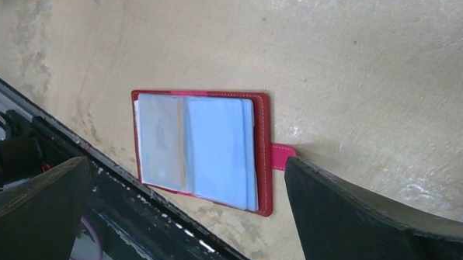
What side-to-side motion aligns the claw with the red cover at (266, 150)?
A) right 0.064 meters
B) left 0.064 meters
A
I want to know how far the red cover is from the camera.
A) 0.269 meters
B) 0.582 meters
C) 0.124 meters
A
